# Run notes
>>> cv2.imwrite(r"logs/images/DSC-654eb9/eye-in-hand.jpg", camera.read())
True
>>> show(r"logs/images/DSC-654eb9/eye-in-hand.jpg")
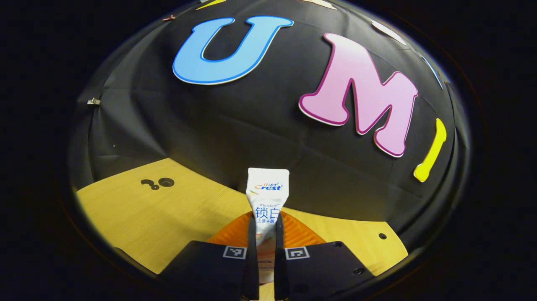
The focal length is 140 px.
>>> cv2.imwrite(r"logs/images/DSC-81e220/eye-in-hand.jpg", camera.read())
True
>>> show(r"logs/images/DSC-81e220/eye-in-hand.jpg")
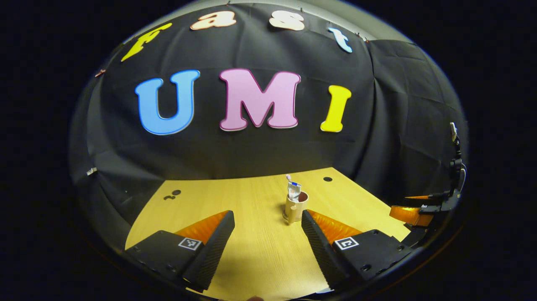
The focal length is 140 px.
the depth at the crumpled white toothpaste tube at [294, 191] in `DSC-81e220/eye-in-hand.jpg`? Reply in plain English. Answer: Somewhere near 383 mm.
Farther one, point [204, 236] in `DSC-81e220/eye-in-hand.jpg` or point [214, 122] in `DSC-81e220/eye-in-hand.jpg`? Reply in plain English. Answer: Point [214, 122] in `DSC-81e220/eye-in-hand.jpg` is the more distant one.
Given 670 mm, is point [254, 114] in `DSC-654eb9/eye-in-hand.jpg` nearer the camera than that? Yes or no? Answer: Yes
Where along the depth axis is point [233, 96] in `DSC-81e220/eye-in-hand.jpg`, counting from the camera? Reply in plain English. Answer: Around 477 mm.
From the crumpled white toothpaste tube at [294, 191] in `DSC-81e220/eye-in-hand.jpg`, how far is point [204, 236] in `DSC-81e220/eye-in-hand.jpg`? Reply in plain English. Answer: My estimate is 330 mm.
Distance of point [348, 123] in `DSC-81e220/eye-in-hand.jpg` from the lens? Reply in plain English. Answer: It's roughly 636 mm from the lens.
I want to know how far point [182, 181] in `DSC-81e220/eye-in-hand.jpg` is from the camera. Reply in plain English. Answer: Depth: 616 mm.
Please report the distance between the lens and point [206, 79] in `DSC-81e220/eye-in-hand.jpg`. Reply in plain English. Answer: Close to 421 mm.
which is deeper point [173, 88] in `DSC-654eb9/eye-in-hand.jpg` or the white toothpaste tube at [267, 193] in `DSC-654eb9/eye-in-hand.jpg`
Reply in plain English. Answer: Probably point [173, 88] in `DSC-654eb9/eye-in-hand.jpg`.
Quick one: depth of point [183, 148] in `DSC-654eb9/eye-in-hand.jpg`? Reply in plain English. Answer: Depth: 363 mm.
